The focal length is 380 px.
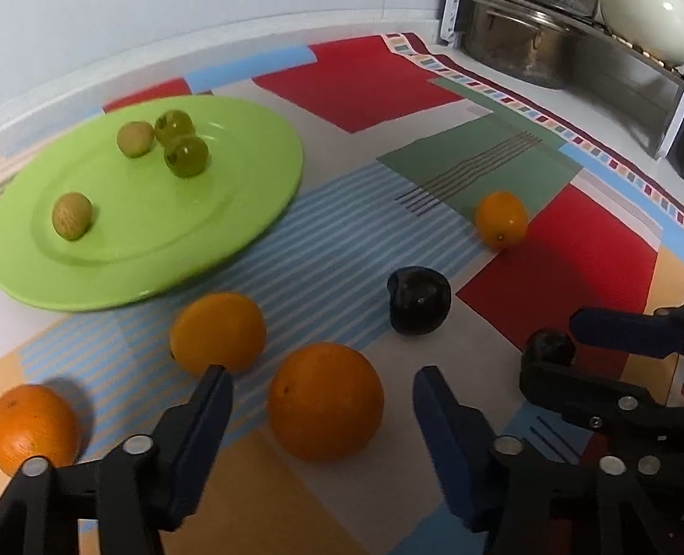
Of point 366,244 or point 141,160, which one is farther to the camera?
point 141,160

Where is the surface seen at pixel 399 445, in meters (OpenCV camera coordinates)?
(0.022, 0.063, 0.131)

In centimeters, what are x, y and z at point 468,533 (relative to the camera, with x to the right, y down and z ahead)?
(4.7, 9.3, 10.9)

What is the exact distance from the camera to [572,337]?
168 millimetres

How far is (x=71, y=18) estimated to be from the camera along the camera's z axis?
0.674ft

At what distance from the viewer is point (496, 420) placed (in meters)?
0.140

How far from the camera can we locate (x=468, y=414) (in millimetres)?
86

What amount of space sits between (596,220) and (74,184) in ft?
1.269

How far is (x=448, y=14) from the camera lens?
0.476 metres

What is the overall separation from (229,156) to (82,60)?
0.667ft

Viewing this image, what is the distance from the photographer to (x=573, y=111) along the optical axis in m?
0.410

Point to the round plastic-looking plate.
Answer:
(180,253)

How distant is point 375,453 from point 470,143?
258 millimetres

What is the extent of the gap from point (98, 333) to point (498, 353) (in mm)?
187

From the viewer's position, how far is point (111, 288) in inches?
5.76

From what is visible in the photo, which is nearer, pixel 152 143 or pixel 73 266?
pixel 73 266

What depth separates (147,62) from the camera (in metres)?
0.284

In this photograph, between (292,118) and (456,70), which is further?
(456,70)
